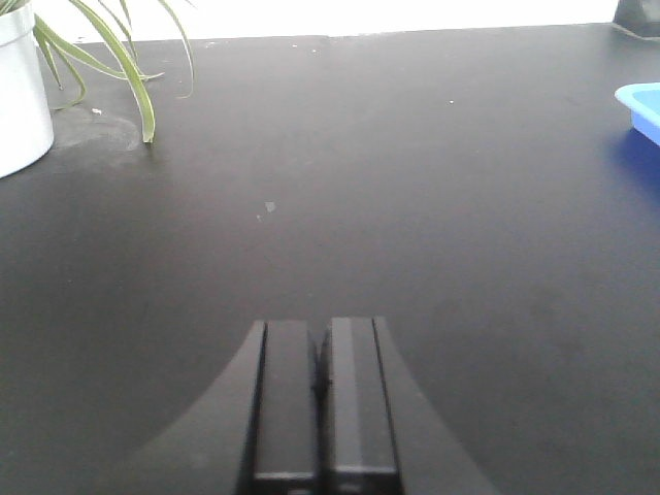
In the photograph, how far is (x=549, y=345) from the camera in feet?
0.938

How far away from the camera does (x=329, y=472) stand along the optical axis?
0.252ft

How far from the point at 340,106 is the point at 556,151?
0.226m

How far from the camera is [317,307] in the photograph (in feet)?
1.040

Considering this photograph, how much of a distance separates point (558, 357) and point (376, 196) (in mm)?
188

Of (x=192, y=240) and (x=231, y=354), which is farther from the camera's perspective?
(x=192, y=240)

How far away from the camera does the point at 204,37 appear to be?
797 millimetres

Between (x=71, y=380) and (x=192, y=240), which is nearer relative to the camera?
(x=71, y=380)

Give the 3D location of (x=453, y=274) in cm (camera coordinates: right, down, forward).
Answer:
(8.9, 3.3, 33.6)

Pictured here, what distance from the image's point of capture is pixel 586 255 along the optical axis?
348 millimetres

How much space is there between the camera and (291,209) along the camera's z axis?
1.330 feet

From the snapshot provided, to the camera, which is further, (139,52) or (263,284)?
(139,52)

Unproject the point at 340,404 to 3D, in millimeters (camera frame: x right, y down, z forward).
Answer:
(4, 31, 88)

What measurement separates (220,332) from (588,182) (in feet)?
1.052

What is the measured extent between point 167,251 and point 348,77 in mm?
370

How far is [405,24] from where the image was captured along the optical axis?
796 millimetres

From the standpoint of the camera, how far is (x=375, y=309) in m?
0.311
